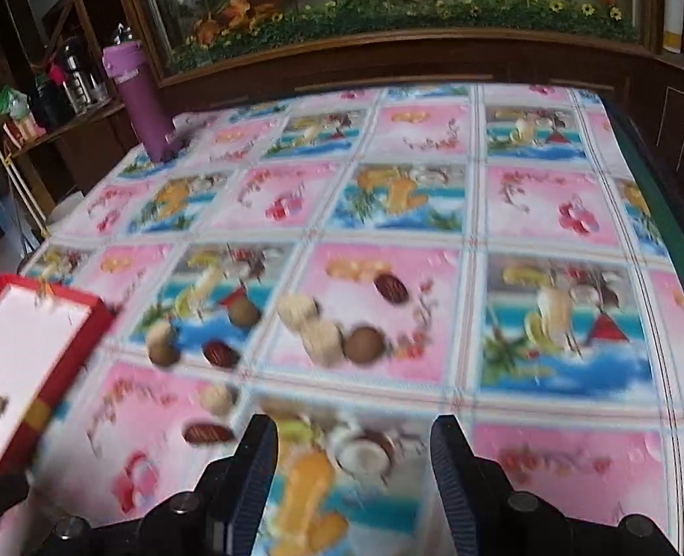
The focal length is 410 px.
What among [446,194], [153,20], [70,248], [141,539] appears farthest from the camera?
[153,20]

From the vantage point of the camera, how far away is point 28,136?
148.4cm

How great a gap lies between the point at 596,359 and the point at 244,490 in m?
0.23

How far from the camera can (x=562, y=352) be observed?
23.2cm

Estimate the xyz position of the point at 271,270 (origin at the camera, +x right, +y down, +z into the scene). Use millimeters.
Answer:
(-59, -7, 343)

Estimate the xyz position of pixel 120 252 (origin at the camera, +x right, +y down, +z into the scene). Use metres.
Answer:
(-0.259, -0.035, 0.428)

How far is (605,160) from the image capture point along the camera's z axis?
38.2 centimetres

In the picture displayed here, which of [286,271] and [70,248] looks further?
[70,248]

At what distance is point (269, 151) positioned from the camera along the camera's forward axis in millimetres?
531

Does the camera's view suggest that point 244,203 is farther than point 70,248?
No

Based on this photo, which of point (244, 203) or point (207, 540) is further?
point (244, 203)

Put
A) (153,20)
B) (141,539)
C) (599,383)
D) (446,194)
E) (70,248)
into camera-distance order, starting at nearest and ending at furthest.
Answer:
(141,539)
(599,383)
(446,194)
(70,248)
(153,20)

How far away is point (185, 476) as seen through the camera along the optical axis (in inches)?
8.59

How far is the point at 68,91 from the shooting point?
1410 millimetres

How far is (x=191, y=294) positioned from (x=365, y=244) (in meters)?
0.16

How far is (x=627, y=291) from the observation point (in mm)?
253

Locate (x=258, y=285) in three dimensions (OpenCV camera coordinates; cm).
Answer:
(-6.9, 0.5, 33.2)

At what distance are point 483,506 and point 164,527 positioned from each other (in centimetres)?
6.5

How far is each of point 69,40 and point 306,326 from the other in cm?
202.9

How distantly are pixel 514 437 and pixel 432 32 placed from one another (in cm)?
122.7

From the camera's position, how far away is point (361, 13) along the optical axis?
1138mm

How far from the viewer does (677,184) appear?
0.32 meters

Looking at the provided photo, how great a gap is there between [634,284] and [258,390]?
29.1 cm
